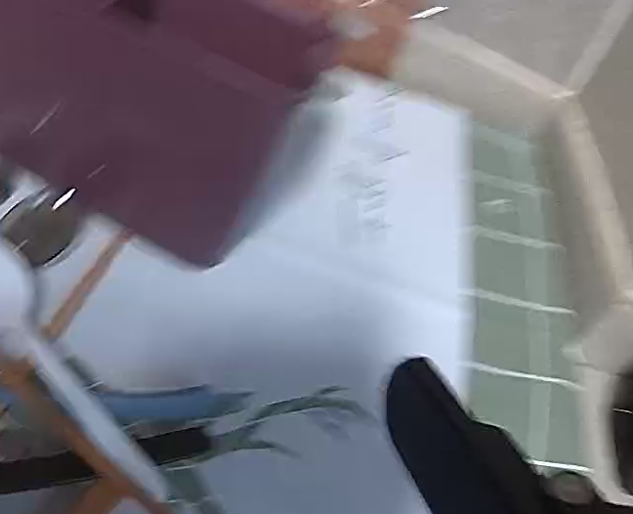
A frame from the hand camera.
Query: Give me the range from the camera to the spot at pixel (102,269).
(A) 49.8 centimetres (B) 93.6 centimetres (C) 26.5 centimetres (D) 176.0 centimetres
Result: C
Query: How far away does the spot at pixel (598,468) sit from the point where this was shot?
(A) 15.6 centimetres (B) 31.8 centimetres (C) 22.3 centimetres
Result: B
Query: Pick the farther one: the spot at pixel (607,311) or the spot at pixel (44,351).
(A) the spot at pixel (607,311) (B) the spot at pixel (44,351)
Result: A
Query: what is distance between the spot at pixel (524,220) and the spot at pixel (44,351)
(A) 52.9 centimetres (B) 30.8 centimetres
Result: B
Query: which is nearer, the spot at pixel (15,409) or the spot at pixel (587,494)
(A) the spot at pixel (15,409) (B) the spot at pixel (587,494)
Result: B
